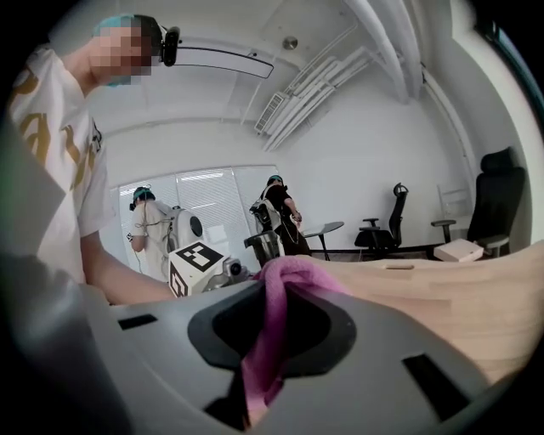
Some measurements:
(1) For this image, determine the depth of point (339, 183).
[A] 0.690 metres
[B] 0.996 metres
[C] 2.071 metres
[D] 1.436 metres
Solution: [C] 2.071 metres
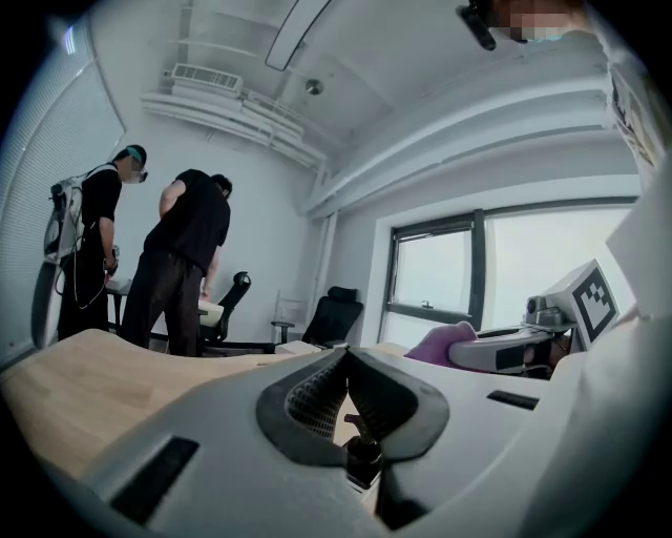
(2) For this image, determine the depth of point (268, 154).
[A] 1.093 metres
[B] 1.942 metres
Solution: [B] 1.942 metres
